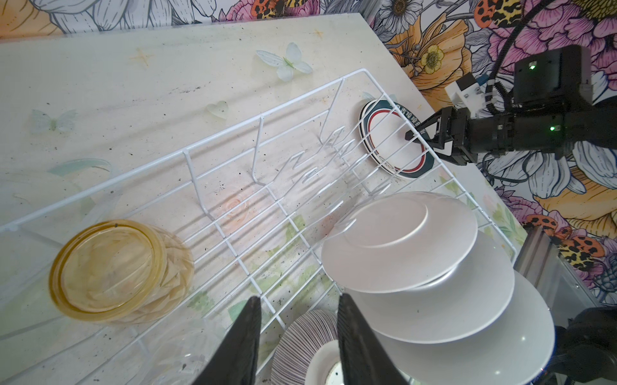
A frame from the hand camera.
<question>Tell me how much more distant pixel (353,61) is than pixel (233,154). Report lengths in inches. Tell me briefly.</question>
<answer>7.7 inches behind.</answer>
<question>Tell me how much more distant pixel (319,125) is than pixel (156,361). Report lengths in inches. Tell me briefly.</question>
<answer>7.6 inches behind.</answer>
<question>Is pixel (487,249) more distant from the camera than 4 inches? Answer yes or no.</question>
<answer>yes</answer>
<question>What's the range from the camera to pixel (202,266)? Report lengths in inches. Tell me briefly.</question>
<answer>Roughly 10.4 inches from the viewpoint.</answer>
